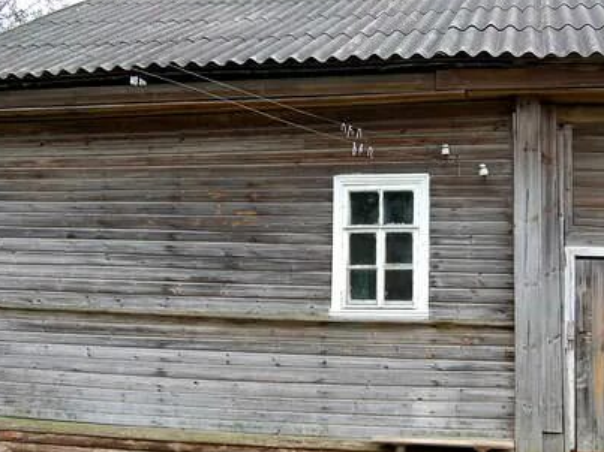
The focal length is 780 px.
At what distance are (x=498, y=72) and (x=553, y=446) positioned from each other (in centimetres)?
327

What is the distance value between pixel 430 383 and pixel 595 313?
1.59m

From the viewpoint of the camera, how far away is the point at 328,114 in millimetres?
7417

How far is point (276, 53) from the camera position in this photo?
7336mm

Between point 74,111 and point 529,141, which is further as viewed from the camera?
point 74,111

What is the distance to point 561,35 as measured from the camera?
22.8 ft

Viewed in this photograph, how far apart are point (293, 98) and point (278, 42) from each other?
0.98 m

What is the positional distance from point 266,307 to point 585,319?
9.65ft

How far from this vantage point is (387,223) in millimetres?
7200

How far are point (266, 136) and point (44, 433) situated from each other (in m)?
3.69

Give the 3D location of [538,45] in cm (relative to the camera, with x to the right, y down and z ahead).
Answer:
(203, -155, 655)

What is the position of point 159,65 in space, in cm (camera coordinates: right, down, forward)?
(-129, -147, 727)

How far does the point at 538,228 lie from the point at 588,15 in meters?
2.40

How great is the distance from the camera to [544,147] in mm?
6743

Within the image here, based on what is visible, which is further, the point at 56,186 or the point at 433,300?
the point at 56,186

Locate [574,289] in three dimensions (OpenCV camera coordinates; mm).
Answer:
(2400, 561, 6660)

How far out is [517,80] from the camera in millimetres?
6513

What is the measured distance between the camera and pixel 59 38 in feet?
30.7

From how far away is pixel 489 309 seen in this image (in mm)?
6819

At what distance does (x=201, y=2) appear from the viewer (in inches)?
427

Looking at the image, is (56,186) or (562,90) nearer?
(562,90)
